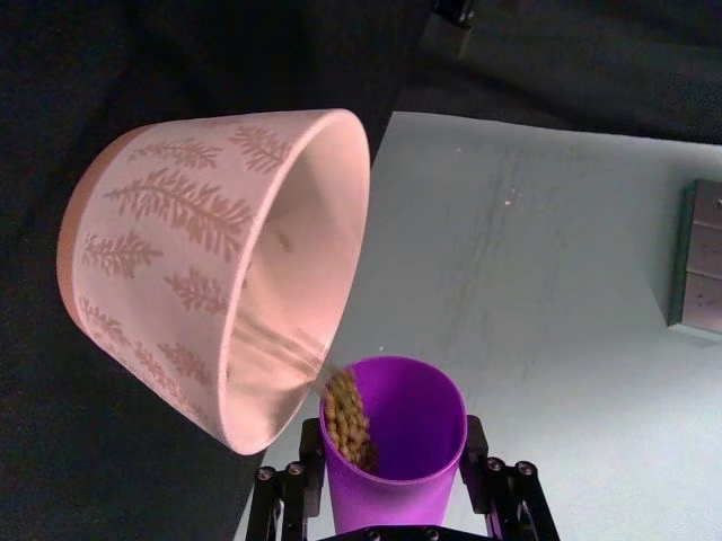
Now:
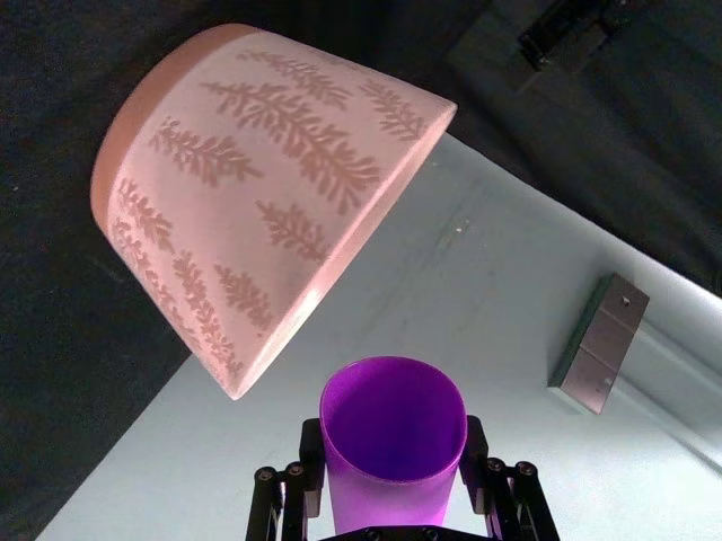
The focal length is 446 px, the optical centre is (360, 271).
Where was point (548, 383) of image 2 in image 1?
[667, 322]
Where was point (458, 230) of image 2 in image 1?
[507, 203]
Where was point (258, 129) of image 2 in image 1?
[150, 214]
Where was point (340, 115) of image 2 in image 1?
[211, 173]
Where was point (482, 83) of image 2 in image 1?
[472, 54]
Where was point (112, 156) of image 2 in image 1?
[65, 281]
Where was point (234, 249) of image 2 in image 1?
[163, 326]
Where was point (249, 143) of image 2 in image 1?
[146, 230]
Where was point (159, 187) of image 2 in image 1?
[101, 294]
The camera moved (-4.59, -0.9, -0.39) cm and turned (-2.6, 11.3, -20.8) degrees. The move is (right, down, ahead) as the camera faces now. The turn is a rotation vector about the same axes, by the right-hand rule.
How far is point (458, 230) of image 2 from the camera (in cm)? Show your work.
In image 1: (507, 203)
Lens distortion: small
Corrected for the turn = (507, 203) rotated by (2.6, -11.3, 20.8) degrees = (434, 225)
Shift in x = 434 - 458 = -24 px
Pixels from centre = 434 - 360 = 74 px
Depth = (focal length * move right - pixels from centre * move ahead) / shift = (446 * (-4.59) - 74 * (-0.39)) / (-24) = (-2047.14 - (-28.86)) / (-24) = -2018.28 / (-24) = 84.1 cm
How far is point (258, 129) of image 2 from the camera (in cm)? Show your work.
In image 1: (150, 214)
Lens distortion: small
Corrected for the turn = (150, 214) rotated by (2.6, -11.3, 20.8) degrees = (73, 88)
Shift in x = 73 - 258 = -185 px
Pixels from centre = 73 - 360 = -287 px
Depth = (focal length * move right - pixels from centre * move ahead) / shift = (446 * (-4.59) - (-287) * (-0.39)) / (-185) = (-2047.14 - 111.93) / (-185) = -2159.07 / (-185) = 11.7 cm
